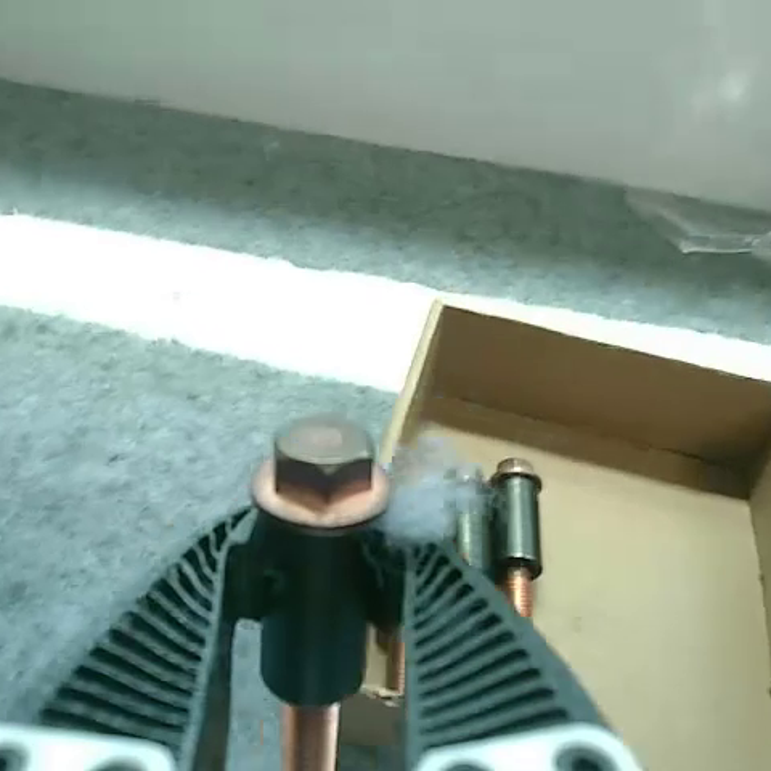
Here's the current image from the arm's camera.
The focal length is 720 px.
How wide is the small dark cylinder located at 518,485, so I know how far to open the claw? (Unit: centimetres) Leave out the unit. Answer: 1.5
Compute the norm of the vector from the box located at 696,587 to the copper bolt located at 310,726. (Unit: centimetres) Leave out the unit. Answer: 19.2
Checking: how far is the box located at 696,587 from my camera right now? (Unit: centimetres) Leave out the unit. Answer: 26.5
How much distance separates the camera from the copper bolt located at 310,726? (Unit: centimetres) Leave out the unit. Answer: 12.5
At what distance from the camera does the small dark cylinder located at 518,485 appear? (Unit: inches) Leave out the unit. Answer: 10.5
